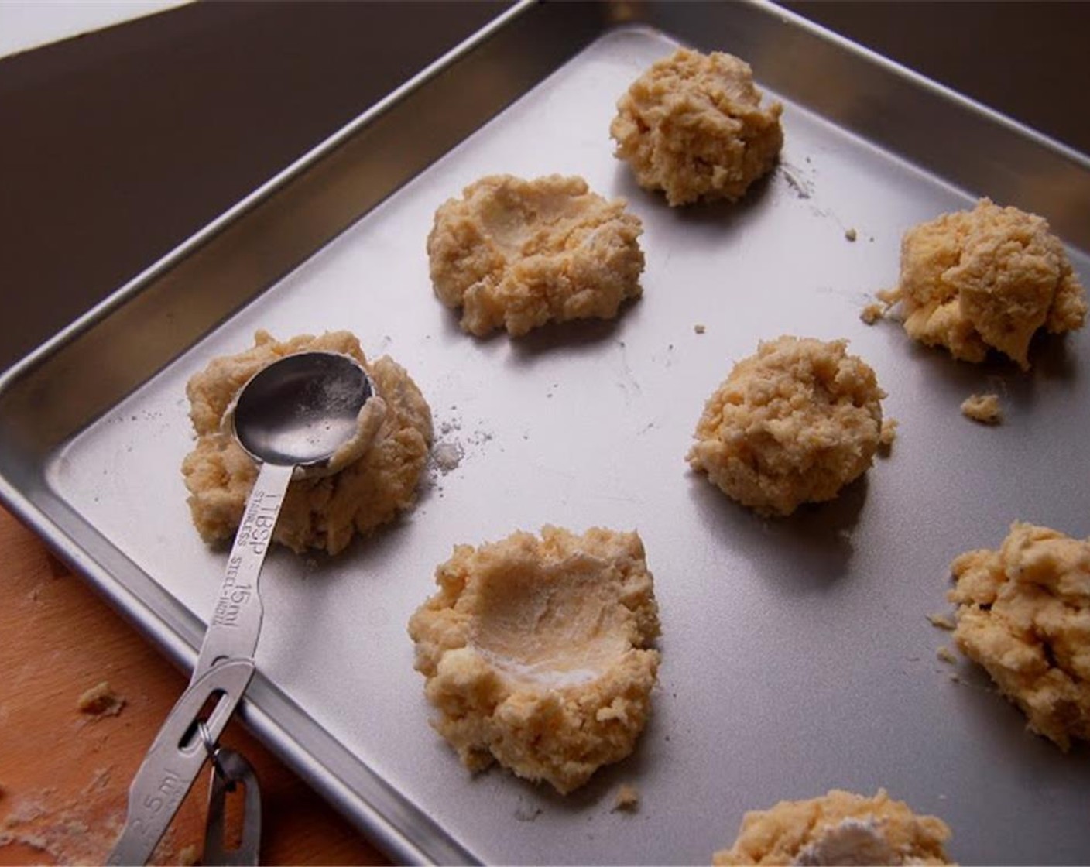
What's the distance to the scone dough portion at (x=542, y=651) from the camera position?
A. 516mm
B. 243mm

A

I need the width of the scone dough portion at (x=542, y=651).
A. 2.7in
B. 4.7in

A

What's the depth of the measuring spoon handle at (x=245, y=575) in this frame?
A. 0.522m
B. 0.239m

A

